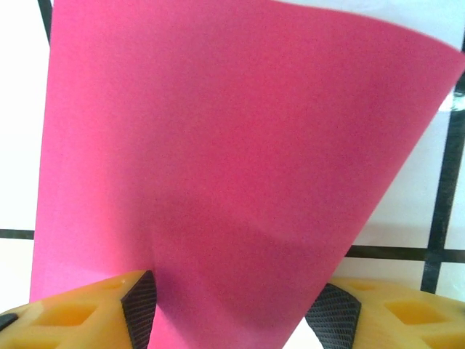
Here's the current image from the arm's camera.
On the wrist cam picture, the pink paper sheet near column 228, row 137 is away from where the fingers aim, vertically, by 5.1 cm up.
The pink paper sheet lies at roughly 6.7 cm from the camera.
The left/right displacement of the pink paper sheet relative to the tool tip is 0.3 cm left.
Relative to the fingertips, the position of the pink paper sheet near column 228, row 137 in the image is higher.
